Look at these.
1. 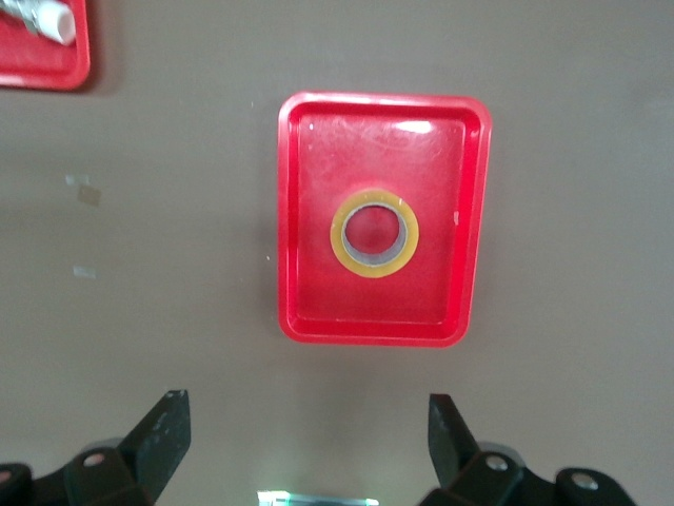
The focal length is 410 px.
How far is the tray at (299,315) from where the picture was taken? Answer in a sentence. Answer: The depth is 59.4 cm.
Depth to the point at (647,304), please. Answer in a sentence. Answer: The camera is 58.6 cm from the point at (647,304).
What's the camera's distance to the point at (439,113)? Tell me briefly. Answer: Estimated at 52.1 cm.
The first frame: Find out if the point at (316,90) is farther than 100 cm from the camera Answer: No
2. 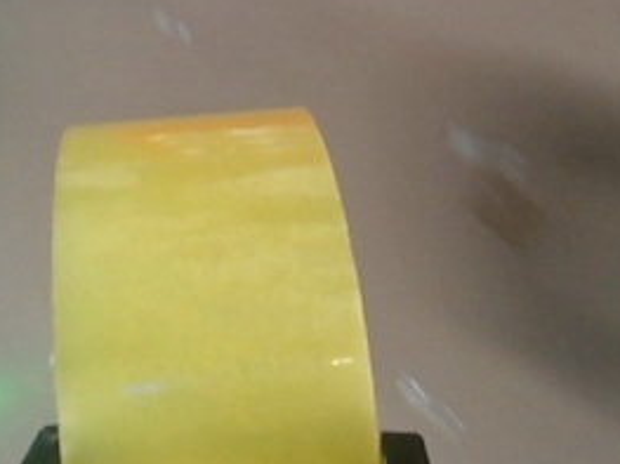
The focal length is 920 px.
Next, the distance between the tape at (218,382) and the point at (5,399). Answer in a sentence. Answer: That's roughly 71.8 cm.
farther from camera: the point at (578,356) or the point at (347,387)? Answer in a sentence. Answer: That would be the point at (578,356).
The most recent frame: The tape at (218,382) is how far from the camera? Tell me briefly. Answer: 13.7 cm.
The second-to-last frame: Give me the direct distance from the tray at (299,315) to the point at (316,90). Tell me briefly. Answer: About 31.0 cm, straight-line.
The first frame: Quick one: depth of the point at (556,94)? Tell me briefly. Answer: About 51.9 cm.
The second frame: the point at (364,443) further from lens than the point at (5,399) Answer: No
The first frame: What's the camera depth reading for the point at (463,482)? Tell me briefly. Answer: Close to 9.9 cm.
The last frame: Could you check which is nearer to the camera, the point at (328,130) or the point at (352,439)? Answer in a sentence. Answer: It's the point at (352,439).
